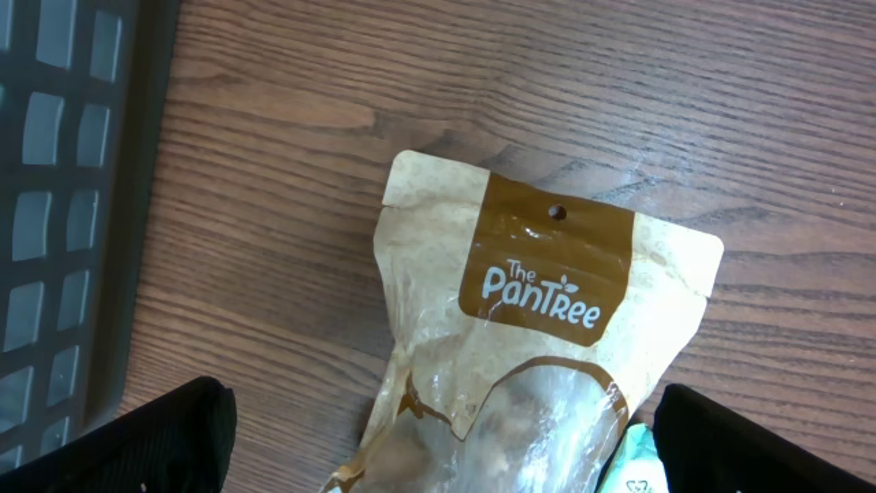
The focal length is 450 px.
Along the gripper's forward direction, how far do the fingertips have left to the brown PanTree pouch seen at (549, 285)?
approximately 86 mm
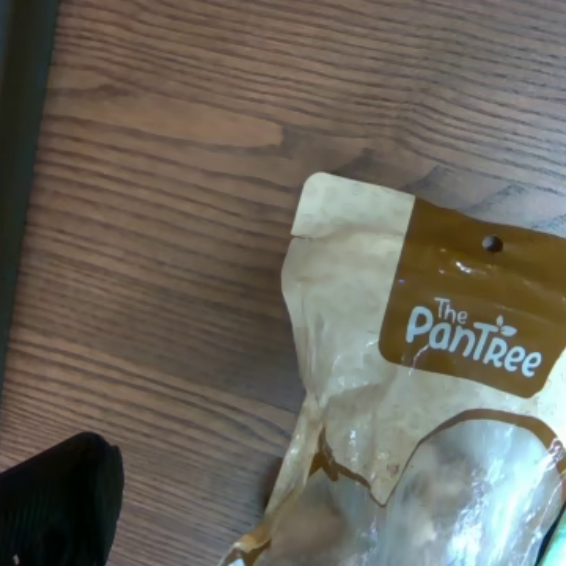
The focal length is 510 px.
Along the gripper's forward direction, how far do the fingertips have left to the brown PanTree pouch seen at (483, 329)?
approximately 86 mm
